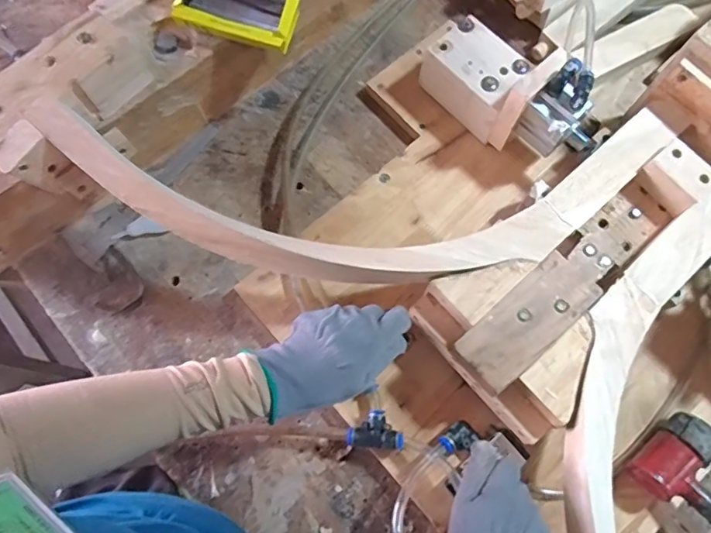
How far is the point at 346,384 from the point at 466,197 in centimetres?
28.6

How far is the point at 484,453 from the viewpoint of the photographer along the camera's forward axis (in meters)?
0.446

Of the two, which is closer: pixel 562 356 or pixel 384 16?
pixel 562 356

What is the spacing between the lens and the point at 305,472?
1.768ft

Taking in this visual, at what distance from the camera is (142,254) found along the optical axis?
2.016ft

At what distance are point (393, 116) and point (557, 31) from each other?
0.244 meters

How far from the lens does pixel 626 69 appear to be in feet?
2.221

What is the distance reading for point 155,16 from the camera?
0.592 m

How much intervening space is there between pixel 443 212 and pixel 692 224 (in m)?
0.245

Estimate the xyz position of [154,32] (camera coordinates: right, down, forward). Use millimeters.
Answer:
(-225, -263, 586)

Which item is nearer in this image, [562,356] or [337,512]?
[562,356]

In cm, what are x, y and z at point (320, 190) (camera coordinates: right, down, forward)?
(-4.2, -9.3, 63.4)

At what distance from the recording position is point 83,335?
22.94 inches

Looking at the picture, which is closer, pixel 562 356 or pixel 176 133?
pixel 562 356

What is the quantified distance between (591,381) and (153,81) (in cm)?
52.7

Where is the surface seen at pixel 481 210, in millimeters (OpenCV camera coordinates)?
(144, -65, 599)

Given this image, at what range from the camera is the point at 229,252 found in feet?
1.552

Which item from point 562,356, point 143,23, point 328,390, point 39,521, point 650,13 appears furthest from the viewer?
point 650,13

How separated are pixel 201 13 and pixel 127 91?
11.7 cm

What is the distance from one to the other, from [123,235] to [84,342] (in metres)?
0.129

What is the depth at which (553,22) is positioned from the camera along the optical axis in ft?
2.208

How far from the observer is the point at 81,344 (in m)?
0.581

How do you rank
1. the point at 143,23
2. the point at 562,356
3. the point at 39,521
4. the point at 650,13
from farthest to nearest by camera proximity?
the point at 650,13 > the point at 143,23 > the point at 562,356 > the point at 39,521
